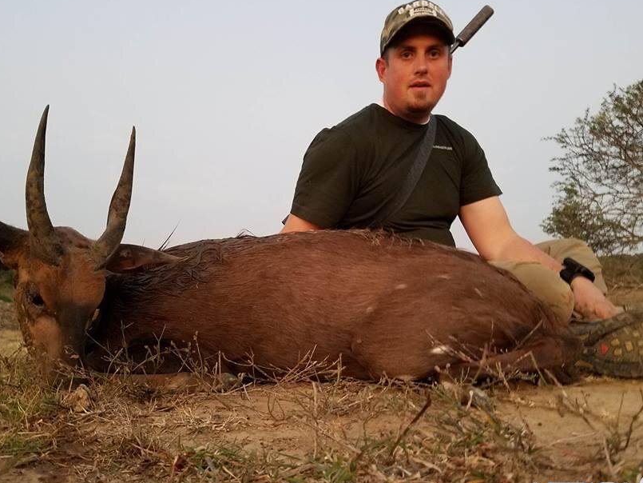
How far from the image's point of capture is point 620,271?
9667 millimetres

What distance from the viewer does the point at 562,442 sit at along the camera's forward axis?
218 centimetres

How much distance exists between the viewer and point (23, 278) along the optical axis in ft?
11.8

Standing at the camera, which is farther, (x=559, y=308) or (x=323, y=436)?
(x=559, y=308)

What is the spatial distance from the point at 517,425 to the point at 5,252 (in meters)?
2.70

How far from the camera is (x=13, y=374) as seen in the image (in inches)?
133

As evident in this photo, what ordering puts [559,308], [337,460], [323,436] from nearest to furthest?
[337,460] < [323,436] < [559,308]

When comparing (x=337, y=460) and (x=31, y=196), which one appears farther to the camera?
(x=31, y=196)

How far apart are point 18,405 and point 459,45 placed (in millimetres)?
4364

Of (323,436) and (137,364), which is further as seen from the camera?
(137,364)

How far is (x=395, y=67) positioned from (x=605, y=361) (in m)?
2.23

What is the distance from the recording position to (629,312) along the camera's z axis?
3.58 meters

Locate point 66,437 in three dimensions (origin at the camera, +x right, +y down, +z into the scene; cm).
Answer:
(-94, 72, 259)

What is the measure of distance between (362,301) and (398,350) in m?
0.30

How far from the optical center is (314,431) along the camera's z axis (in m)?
2.61

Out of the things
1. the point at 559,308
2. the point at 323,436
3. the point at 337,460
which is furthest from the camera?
the point at 559,308

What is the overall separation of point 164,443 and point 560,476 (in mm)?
1296

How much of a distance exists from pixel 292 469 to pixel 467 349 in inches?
55.3

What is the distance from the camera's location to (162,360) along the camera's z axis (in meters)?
3.60

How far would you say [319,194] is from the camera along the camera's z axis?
427 cm

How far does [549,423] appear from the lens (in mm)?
2613

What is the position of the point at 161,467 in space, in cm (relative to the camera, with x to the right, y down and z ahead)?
(-50, 70, 221)

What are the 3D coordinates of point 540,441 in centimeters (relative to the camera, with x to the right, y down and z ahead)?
(71, 65, 233)
